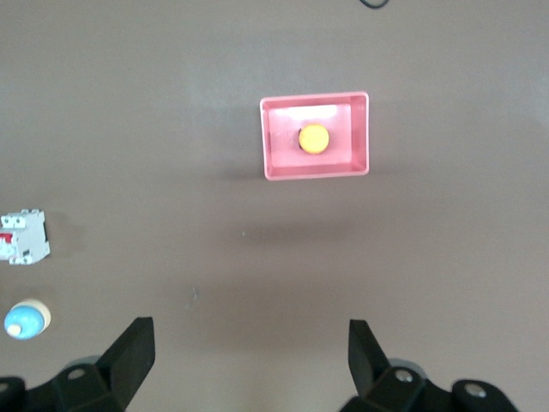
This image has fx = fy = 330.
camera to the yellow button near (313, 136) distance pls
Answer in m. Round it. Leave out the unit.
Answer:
0.44
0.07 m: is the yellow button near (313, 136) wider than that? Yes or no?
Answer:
no
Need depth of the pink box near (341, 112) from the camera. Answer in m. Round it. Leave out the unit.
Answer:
0.51
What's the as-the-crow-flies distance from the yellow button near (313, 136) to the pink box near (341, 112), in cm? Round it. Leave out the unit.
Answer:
10
